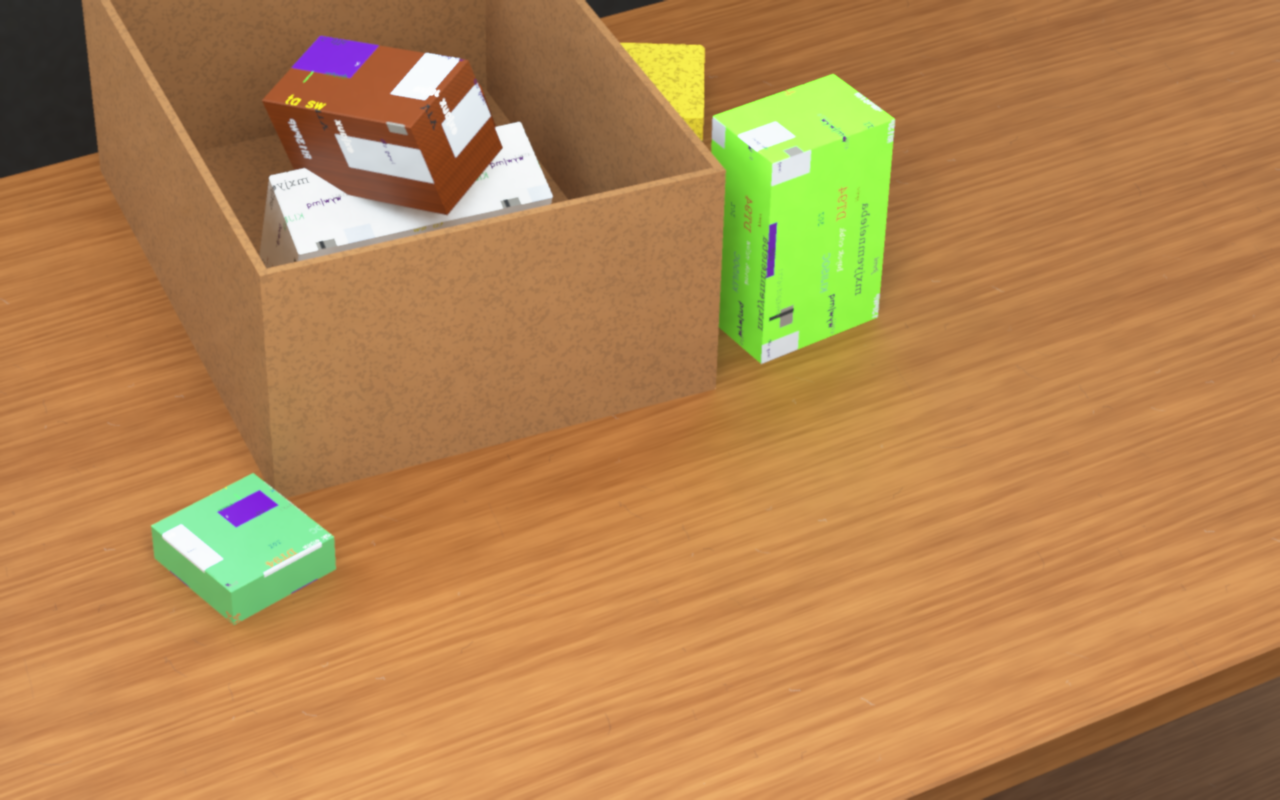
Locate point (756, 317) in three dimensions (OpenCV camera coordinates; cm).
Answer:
(7.6, -5.4, 192.2)

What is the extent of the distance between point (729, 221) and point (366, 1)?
364mm

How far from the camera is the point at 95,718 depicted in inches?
65.42

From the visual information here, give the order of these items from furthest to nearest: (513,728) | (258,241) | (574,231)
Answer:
1. (258,241)
2. (574,231)
3. (513,728)

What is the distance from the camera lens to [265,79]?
83.09 inches

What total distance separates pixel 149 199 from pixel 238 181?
137 millimetres

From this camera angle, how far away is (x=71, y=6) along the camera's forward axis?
2423mm

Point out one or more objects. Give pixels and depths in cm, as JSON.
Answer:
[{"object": "box", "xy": [385, 123], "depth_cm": 181.3}]

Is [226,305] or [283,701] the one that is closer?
[283,701]

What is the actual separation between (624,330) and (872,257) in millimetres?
194

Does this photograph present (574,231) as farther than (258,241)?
No

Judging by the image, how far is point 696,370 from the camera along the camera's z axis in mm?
1900

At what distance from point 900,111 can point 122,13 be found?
57.7 centimetres

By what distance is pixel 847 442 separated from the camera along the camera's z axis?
187.5 cm

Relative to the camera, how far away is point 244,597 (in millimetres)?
1720

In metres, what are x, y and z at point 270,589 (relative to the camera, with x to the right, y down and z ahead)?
(-0.218, 0.112, 1.732)

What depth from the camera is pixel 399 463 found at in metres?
1.841

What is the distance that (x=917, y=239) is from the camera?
205.7cm
